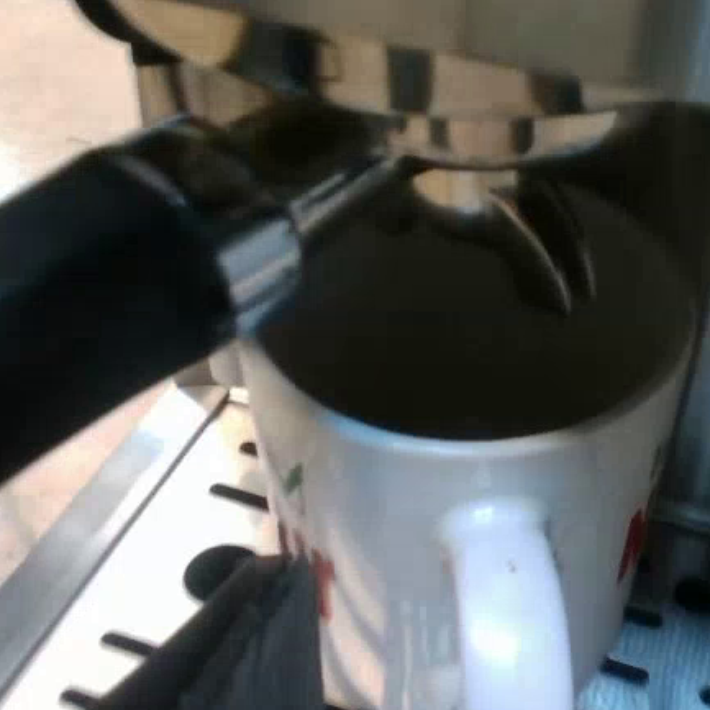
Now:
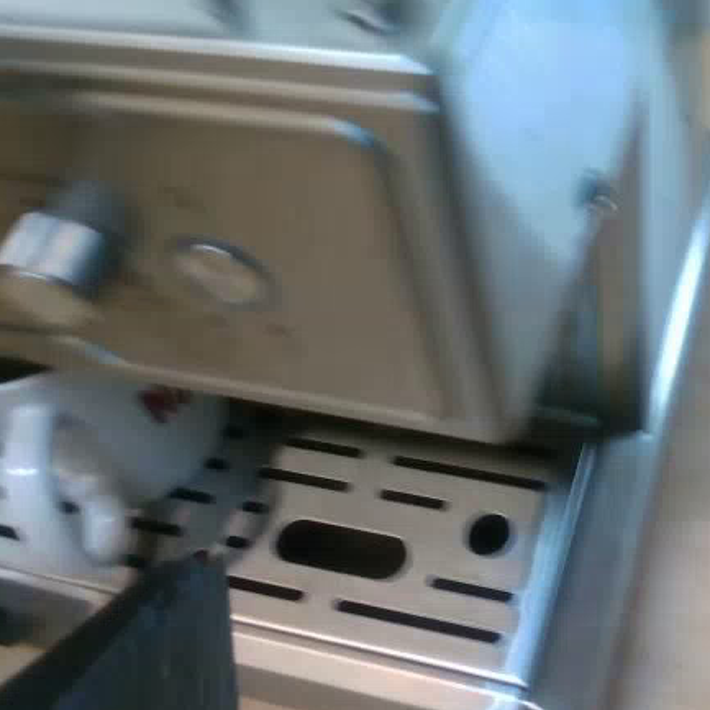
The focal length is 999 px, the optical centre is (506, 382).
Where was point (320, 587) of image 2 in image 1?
out of view
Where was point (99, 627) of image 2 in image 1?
on the gripper
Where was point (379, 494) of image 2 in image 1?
out of view
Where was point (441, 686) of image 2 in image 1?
out of view
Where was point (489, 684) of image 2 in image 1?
out of view
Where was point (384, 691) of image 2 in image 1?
out of view
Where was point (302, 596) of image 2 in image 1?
out of view
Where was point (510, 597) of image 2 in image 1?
out of view
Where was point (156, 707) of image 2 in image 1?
on the gripper
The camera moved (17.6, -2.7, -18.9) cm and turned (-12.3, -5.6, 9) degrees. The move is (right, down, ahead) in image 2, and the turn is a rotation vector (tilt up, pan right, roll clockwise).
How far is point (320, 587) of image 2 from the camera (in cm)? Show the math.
Same point in image 1: out of view, so can't triangulate
Estimated depth ~ 38.9 cm
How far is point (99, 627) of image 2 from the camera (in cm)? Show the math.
Same point in image 1: it moves with the camera, so can't triangulate
Estimated depth ~ 9.0 cm
